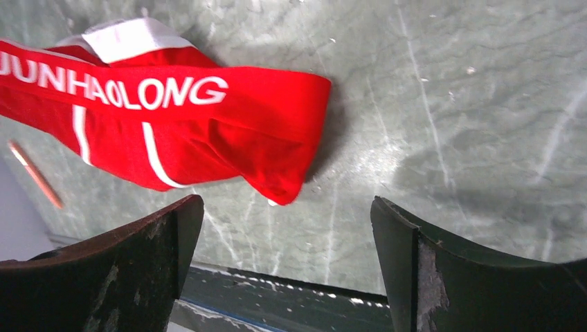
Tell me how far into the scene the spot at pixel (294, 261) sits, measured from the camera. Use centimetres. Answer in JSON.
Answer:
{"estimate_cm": 23.3}
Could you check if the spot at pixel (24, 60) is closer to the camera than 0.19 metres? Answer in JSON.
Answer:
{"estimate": false}
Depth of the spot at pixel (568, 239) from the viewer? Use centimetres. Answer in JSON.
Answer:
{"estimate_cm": 12.7}
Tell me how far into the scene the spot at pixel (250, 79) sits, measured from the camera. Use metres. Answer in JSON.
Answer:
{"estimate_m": 0.156}
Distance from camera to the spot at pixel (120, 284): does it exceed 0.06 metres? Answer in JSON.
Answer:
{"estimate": true}
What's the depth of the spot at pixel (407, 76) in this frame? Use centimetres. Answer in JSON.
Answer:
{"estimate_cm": 13.5}
